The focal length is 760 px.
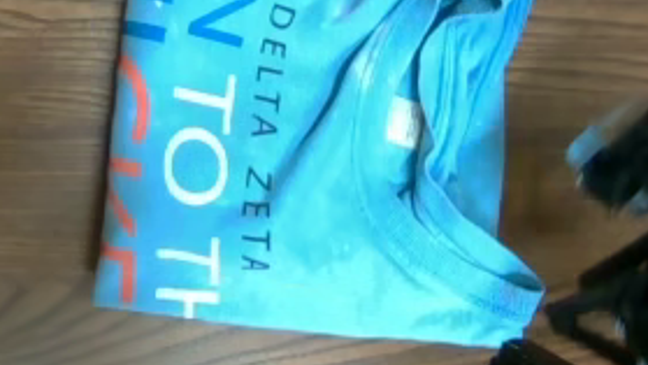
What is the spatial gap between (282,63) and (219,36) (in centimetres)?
3.6

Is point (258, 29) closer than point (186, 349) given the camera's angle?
Yes

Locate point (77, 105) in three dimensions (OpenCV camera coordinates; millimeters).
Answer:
(-137, -42, 406)

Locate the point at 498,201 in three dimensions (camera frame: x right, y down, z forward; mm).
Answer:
(94, 9, 453)

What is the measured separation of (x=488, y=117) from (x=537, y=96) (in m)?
0.05

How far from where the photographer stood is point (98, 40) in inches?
15.91

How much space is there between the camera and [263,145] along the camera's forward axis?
1.290ft

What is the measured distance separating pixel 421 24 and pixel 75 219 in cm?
21.7

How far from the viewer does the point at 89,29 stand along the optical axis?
0.40 m

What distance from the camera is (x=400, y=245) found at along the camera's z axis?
16.62 inches

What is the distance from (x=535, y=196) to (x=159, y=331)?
235 mm

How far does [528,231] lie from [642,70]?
0.12 metres

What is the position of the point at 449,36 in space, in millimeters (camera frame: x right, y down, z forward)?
(64, -78, 411)

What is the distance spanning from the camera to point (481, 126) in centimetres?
44.3

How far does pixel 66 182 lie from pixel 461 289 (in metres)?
0.22

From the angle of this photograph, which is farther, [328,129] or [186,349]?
[186,349]

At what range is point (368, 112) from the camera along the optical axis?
40.6 cm

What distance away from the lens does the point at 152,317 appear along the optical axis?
43.3 cm

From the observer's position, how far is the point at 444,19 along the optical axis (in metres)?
0.41

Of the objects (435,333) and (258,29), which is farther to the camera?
(435,333)

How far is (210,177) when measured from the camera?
0.38 m
